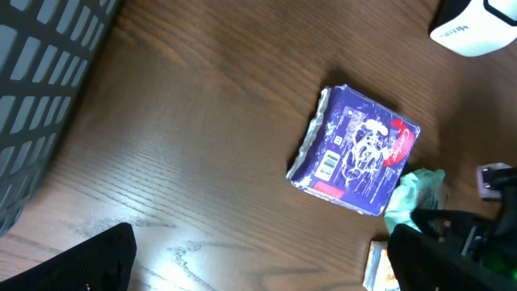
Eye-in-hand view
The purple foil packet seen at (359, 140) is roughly 123 millimeters across.
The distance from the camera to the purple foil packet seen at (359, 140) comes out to 300 millimeters.
